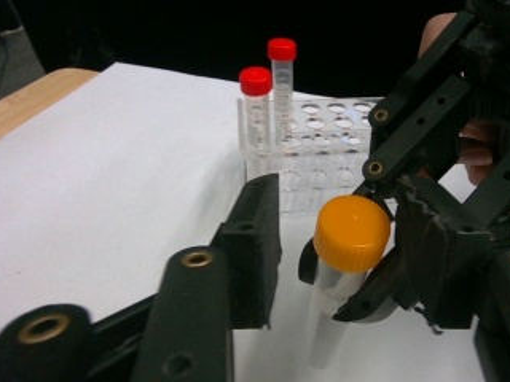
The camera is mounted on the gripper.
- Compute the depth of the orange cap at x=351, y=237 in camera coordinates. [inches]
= 3.7
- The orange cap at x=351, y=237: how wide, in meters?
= 0.019
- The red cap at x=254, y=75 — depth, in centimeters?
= 22.7
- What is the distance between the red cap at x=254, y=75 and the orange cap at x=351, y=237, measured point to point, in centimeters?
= 16.7
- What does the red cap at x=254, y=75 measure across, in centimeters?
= 2.1
